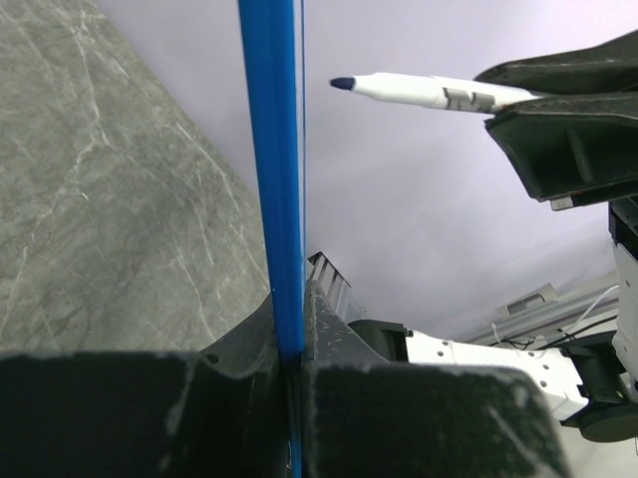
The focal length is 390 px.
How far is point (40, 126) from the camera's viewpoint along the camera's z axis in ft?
1.223

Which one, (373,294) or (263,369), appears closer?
(263,369)

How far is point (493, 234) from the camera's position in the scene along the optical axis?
2.090 feet

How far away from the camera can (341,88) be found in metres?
0.108

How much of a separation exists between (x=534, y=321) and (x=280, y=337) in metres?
0.707

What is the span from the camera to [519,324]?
26.88 inches

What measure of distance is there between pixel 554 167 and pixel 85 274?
0.354 metres

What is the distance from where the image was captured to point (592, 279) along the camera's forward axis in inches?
25.70

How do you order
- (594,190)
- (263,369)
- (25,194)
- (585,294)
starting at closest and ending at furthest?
(263,369), (594,190), (25,194), (585,294)

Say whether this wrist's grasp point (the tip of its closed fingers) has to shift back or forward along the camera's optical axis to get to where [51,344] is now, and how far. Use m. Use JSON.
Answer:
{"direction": "forward", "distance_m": 0.139}

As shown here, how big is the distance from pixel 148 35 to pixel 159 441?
67.6 cm

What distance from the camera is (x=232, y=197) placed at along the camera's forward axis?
577 mm

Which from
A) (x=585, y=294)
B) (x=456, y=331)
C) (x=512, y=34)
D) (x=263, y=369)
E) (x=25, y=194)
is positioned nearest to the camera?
(x=263, y=369)

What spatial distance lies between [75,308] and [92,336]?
0.027 m

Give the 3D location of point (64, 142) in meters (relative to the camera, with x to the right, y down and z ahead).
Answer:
(-0.253, -0.099, 0.386)

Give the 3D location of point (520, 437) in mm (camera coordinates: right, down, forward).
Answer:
(16, 16, 31)

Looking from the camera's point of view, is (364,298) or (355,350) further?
(364,298)

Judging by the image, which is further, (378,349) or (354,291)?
(354,291)

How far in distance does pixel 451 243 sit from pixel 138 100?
20.54 inches

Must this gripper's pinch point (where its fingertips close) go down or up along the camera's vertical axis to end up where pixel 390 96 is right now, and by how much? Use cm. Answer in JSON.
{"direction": "up", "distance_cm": 6.1}

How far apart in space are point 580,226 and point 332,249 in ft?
1.317

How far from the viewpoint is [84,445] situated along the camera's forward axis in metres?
0.030

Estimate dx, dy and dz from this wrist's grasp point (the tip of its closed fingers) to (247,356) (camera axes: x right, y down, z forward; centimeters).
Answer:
(-0.8, 0.5, -7.1)

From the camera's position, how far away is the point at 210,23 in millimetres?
556

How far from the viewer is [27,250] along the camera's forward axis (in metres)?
0.308

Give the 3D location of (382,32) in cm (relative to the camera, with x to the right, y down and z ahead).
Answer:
(8.7, -28.1, 52.0)

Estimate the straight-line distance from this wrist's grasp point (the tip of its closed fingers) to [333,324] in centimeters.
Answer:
5.2
